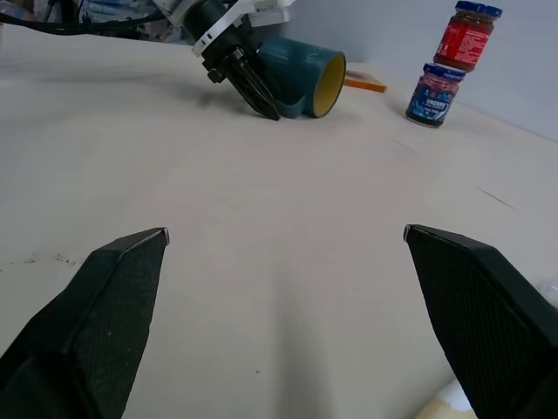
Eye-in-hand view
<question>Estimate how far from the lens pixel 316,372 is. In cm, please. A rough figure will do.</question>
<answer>14 cm, roughly.</answer>
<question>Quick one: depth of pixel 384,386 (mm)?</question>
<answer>Close to 143 mm.</answer>
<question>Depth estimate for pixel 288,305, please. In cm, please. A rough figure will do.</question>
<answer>Around 17 cm.</answer>
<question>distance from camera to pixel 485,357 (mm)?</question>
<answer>Around 66 mm.</answer>
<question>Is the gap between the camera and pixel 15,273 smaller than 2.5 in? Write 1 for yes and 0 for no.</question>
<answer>0</answer>
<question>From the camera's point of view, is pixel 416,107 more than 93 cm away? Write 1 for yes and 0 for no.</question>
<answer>0</answer>
